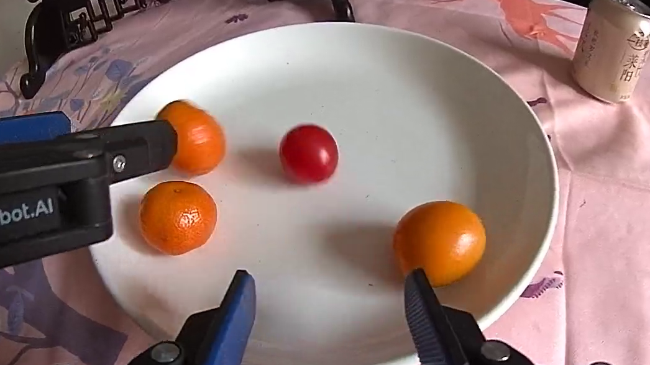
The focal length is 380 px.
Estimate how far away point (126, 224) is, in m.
0.179
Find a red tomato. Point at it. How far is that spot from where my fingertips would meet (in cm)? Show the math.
Where the fingertips would meet: at (335, 287), depth ≈ 12.9 cm
Red tomato: at (307, 151), depth ≈ 19.6 cm
Ahead = object depth - fingertip depth = 19.6 - 12.9 = 6.7 cm
Right of the fingertips ≈ -1.4 cm
Down from the fingertips ≈ -5.3 cm
Straight-line distance = sqrt(ahead^2 + right^2 + down^2) = sqrt(6.7^2 + (-1.4)^2 + (-5.3)^2) = 8.7 cm
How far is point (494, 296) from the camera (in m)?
0.132
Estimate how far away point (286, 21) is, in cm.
36.8
